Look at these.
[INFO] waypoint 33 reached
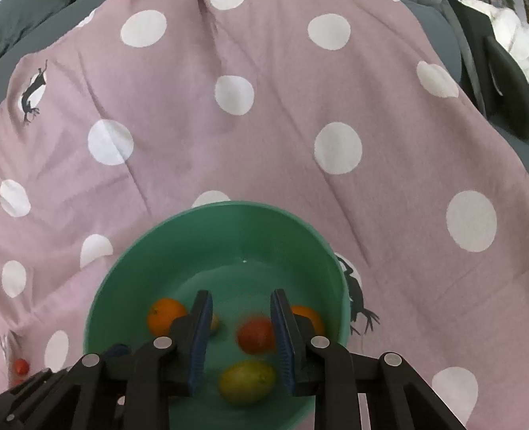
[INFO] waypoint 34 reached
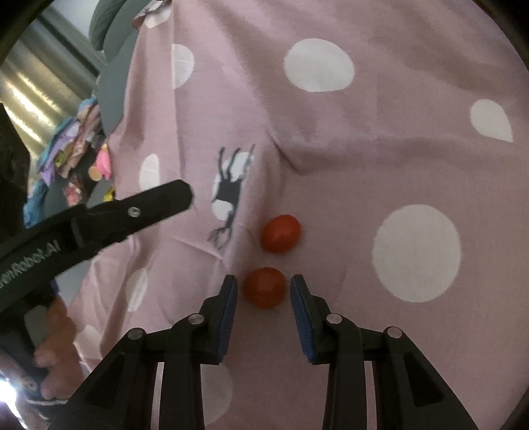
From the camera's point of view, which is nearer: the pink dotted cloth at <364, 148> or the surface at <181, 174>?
The nearer one is the pink dotted cloth at <364, 148>.

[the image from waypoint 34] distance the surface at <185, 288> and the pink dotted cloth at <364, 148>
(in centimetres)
I get 20 cm.

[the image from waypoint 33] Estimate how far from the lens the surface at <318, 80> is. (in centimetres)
It's 30 cm away.

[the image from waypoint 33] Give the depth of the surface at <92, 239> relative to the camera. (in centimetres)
Around 32 cm.

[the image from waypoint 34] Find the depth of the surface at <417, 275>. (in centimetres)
That's 10 cm.

